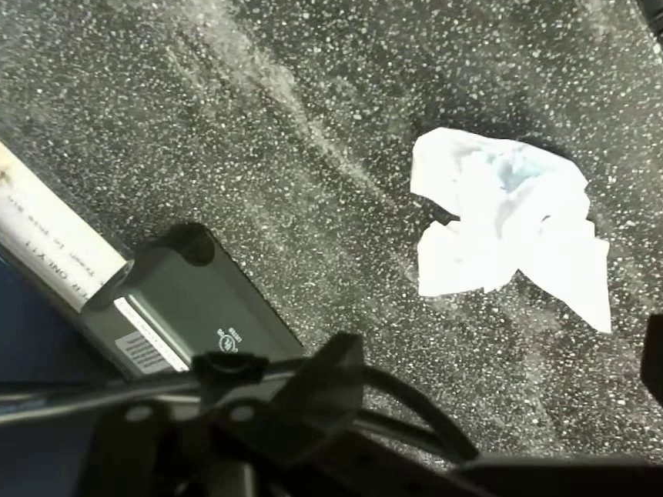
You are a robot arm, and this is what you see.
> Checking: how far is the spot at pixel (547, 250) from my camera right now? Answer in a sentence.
The spot at pixel (547, 250) sits about 34.8 cm away.
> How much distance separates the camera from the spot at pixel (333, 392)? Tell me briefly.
Somewhere near 12.5 cm.
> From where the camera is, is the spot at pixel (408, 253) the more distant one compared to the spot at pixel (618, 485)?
yes
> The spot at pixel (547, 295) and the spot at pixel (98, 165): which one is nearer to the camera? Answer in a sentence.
The spot at pixel (547, 295) is nearer.
